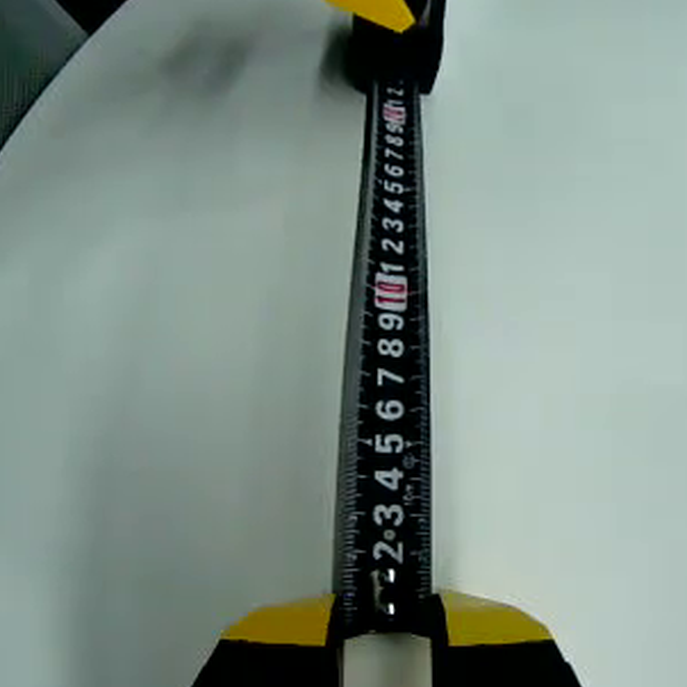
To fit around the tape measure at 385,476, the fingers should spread 0.9in.
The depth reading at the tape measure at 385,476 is 4.8in.
